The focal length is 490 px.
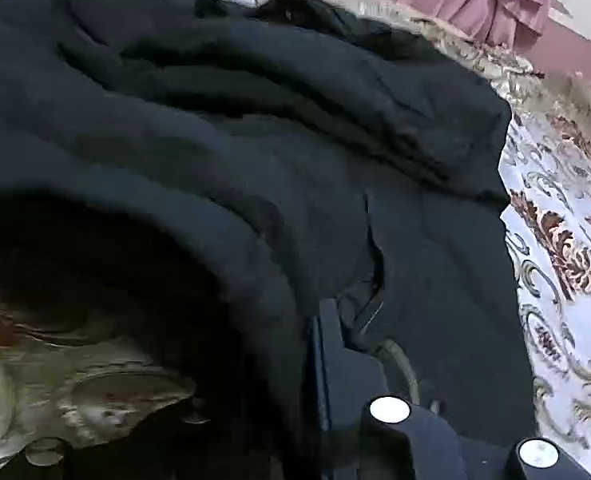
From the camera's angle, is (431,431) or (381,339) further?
(381,339)

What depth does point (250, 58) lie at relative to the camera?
364mm

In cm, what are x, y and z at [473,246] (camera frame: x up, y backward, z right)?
(-0.6, -30.7, 11.6)

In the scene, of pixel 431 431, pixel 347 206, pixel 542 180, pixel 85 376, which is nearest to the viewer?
pixel 431 431

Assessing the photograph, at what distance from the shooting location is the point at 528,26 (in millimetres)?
1137

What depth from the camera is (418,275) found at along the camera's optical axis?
266mm

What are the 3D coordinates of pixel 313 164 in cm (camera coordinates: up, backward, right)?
(4.7, -30.6, 1.1)

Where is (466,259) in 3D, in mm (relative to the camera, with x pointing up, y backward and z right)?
(-13, -292, 105)

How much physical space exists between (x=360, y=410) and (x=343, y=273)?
165 millimetres

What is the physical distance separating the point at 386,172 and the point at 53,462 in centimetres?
31.1

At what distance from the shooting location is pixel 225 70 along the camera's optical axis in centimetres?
37.0

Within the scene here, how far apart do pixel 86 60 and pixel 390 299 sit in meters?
0.30

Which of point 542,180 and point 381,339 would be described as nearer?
point 381,339

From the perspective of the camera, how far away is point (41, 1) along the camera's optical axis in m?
0.37

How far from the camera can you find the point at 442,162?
14.03 inches

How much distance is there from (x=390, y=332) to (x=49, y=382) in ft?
0.51

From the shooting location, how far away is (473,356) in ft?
0.74

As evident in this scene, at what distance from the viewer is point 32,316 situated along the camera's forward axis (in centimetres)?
19.7

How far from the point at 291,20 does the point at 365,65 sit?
15.0 centimetres

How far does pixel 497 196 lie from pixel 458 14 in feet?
3.27

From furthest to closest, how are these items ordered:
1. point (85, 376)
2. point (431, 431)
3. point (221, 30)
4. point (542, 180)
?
point (542, 180) → point (221, 30) → point (85, 376) → point (431, 431)

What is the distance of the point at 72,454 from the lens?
0.07 m
